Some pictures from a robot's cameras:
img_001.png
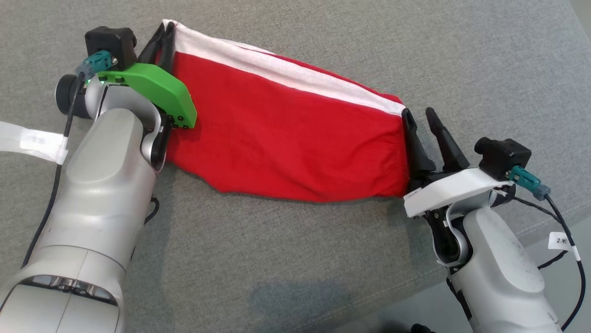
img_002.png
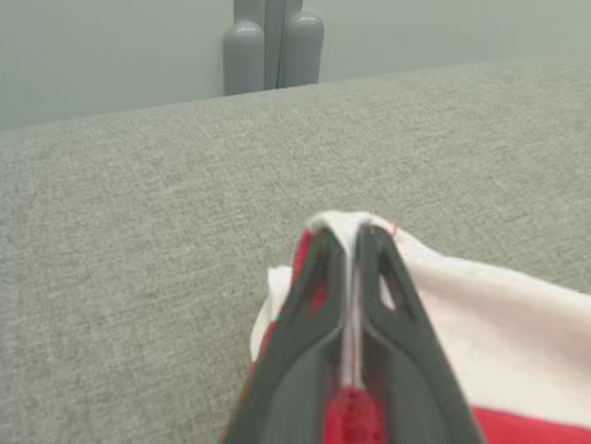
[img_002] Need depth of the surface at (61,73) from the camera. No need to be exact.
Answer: roughly 459 millimeters
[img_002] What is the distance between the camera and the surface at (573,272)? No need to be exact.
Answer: roughly 161 millimeters
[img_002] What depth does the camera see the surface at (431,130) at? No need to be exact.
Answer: roughly 214 millimeters
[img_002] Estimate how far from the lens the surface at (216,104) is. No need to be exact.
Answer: roughly 221 millimeters
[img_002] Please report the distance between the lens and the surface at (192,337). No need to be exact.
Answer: roughly 135 millimeters
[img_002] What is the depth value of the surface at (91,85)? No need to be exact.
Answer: roughly 477 millimeters
